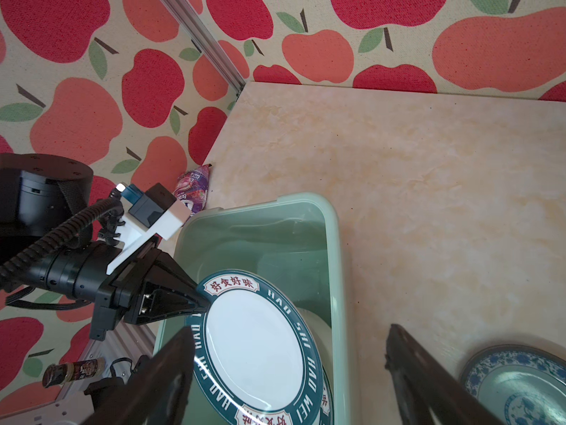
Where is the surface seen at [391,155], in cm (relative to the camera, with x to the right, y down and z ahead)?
(21.5, -10.6, 46.3)

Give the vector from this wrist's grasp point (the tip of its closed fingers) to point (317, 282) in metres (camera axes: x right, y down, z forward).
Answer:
(0.063, 0.073, 0.349)

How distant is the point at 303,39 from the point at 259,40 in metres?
0.133

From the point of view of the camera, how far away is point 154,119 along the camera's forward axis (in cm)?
65.2

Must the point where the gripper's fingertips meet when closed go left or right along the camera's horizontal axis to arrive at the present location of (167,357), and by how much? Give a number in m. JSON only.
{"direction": "left", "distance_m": 0.041}

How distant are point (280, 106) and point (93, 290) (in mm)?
571

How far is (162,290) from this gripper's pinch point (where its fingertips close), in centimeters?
19.6

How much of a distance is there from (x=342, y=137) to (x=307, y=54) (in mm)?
212

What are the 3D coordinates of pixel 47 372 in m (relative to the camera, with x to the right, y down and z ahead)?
(-0.536, 0.338, 0.561)

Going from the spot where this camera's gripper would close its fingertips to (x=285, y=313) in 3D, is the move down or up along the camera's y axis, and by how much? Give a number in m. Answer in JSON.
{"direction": "down", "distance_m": 0.049}

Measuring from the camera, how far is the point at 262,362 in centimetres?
26.7

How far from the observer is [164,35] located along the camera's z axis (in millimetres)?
604

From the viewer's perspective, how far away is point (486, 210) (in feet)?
1.197

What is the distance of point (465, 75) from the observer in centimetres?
42.3

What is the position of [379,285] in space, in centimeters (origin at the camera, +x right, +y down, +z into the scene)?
(16.2, 11.3, 39.9)

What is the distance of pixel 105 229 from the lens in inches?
9.35

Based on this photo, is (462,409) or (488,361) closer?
(462,409)

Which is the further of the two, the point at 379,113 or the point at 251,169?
the point at 251,169

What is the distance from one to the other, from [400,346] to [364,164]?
1.430ft

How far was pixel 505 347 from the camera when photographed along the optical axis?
0.998 feet

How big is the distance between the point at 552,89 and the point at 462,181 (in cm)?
19.4

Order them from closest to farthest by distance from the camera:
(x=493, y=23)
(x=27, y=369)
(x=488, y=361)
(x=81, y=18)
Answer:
(x=488, y=361), (x=493, y=23), (x=81, y=18), (x=27, y=369)

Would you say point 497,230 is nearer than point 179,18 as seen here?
Yes

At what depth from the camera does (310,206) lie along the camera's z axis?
298mm

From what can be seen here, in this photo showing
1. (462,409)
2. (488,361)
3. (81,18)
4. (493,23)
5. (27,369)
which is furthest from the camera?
(27,369)

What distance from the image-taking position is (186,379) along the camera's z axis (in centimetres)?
9.4

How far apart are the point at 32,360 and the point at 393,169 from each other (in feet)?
3.104
